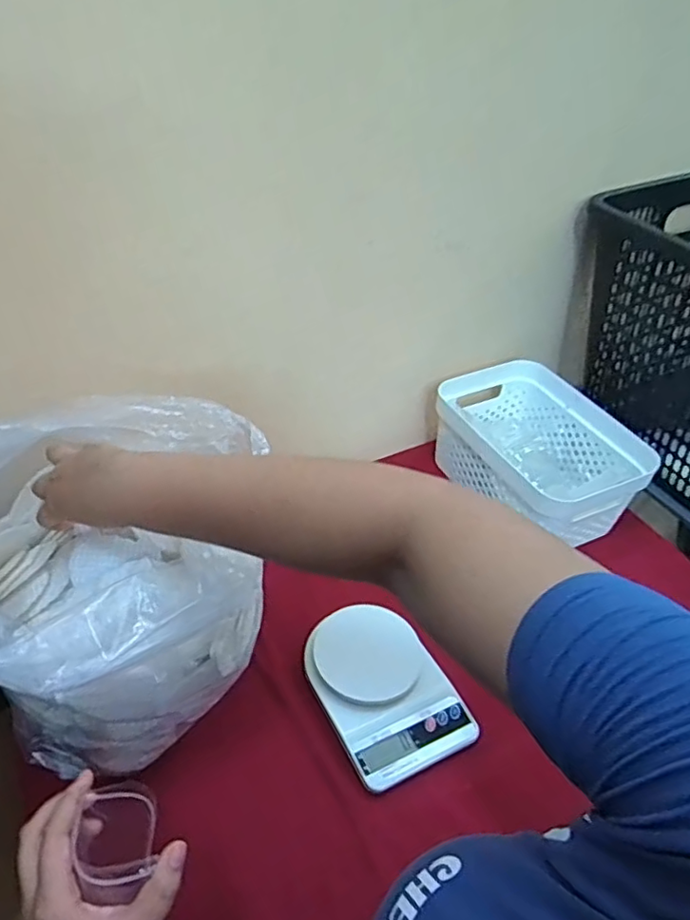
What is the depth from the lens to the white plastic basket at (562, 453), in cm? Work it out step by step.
Opposite edges: (436, 390), (635, 497)
True size across the view ≈ 30.3 cm
Size in the image = √((635 − 436)² + (497 − 390)²) = 226 px
Focal length ≈ 600 px
Depth = focal length × true size ÷ size in the image = 600 × 30.3 ÷ 226 = 80.4 cm
